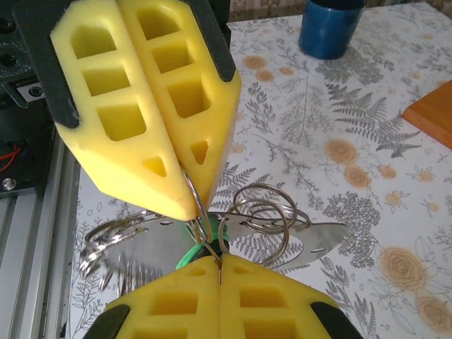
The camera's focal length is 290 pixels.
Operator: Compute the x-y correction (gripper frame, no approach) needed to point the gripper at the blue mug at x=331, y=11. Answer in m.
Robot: right: 0.172 metres, then up: 0.090 metres
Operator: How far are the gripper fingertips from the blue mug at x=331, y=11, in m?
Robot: about 0.448 metres
